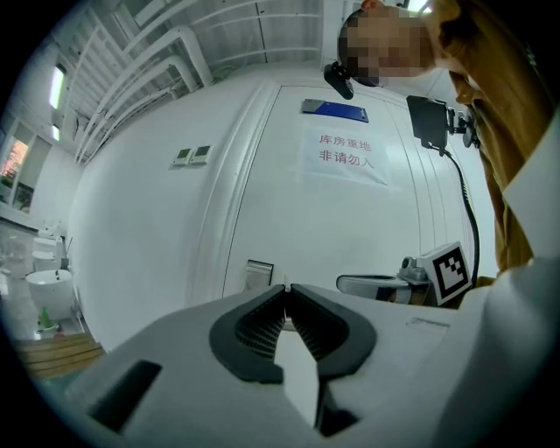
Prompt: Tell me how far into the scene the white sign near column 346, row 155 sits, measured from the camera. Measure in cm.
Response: about 38.9 centimetres

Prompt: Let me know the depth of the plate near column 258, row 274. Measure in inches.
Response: about 12.8 inches

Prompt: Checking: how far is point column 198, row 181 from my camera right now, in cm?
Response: about 40.9 centimetres

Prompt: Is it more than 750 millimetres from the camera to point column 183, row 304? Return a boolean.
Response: false

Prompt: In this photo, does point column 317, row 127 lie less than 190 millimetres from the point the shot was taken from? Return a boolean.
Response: false

